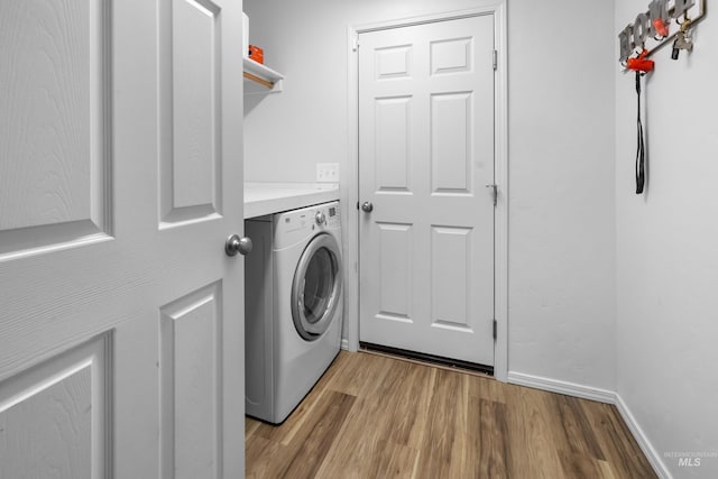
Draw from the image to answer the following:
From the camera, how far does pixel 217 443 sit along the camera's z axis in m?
1.00

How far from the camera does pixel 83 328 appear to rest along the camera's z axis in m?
0.63

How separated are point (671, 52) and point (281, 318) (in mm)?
1698

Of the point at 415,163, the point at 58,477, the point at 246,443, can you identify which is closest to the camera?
the point at 58,477

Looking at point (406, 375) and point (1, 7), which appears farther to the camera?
point (406, 375)

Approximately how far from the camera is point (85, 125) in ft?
2.05

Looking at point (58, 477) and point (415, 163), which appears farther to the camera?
point (415, 163)

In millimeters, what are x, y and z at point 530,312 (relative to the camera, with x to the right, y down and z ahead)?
(893, 381, 2027)

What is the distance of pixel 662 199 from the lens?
53.7 inches

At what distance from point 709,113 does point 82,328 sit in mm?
1589

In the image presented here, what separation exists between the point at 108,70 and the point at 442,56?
1834mm

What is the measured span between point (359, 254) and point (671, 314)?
1507 mm

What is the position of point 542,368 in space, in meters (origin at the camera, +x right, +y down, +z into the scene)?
(0.95, 0.67, 2.02)

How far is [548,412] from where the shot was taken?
1.80 metres

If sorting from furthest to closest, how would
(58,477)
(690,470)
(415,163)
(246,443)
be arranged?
1. (415,163)
2. (246,443)
3. (690,470)
4. (58,477)

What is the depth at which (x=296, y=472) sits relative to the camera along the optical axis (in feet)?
4.61

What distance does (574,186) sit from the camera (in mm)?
1895

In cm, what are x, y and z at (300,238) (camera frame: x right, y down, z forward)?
(-27, -1, 177)

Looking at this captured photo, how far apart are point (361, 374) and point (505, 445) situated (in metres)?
0.82

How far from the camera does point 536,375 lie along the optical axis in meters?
2.03

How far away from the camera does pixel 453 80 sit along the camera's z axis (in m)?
2.09

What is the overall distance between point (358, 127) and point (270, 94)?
0.66 meters

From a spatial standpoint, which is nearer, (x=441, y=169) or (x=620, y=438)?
(x=620, y=438)
